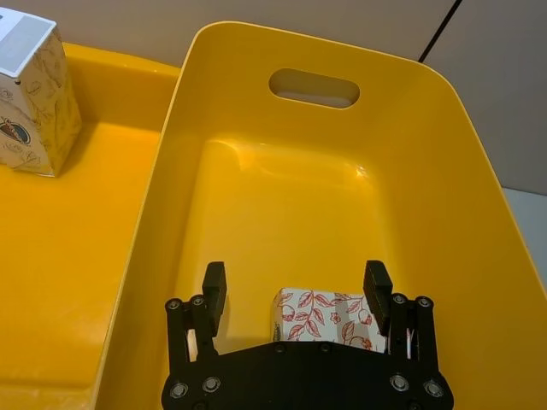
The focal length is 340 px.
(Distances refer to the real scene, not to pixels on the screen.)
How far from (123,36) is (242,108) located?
0.109 metres

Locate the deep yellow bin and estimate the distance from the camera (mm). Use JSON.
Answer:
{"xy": [478, 214], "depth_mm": 219}

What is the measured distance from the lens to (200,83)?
259 mm

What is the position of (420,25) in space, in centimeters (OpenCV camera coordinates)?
(10.7, -13.3, 24.6)

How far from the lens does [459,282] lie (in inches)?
8.86

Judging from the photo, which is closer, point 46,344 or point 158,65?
point 46,344

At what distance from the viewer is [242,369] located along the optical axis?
4.47 inches

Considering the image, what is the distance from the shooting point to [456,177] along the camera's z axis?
243 millimetres

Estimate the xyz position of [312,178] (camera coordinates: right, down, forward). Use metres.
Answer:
(0.037, -0.027, 0.332)

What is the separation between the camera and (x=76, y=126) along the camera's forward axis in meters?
0.288

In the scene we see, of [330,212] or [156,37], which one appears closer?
[156,37]

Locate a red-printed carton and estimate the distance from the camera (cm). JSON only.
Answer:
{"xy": [321, 318], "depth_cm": 22.8}

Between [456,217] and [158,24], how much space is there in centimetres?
26.4

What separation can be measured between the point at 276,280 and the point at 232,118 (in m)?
0.154

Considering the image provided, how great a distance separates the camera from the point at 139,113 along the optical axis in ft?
0.981

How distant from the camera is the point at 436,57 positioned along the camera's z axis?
26.6 cm

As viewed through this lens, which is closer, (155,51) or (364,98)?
(155,51)

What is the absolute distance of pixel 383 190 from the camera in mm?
333

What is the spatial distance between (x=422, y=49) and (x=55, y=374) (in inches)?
13.61
